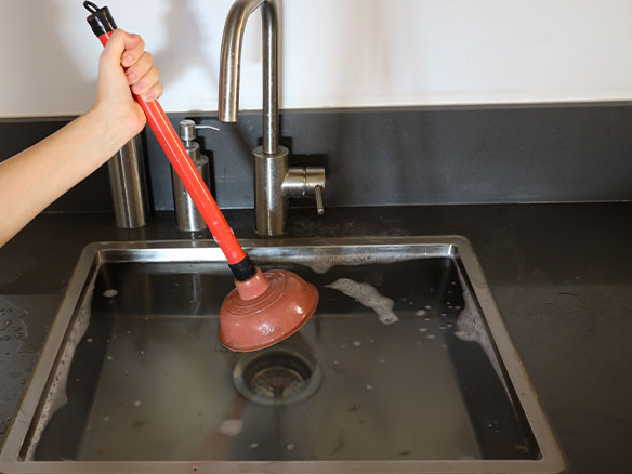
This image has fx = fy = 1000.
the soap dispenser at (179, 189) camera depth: 5 feet
